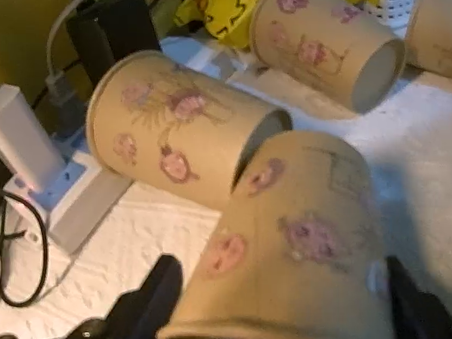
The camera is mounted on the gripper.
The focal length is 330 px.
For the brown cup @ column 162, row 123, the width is 5.6 cm.
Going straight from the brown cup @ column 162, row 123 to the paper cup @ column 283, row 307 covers 9.6 cm.
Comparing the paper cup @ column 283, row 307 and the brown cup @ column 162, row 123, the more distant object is the brown cup.
